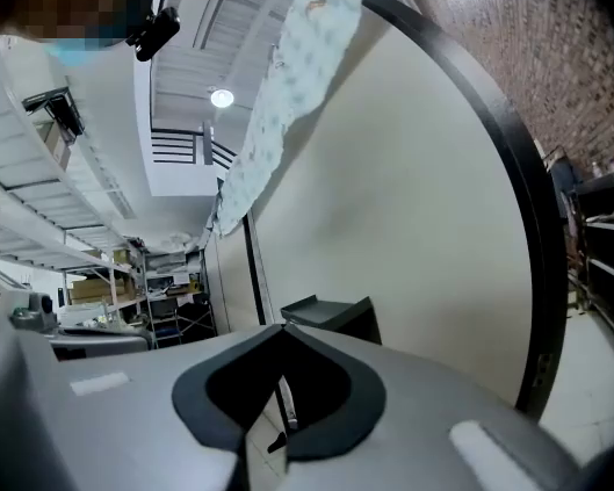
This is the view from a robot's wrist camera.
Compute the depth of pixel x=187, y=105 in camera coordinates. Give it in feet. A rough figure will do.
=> 9
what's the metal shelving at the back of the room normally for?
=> storing boxes and supplies
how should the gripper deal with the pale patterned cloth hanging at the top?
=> Pinch it by a loose edge and pull gently so it doesn't snag or tear.
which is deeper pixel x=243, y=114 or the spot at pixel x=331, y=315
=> pixel x=243, y=114
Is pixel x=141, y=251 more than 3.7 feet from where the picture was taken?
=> Yes.
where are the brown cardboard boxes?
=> The brown boxes are on the metal shelving at the left in the background.
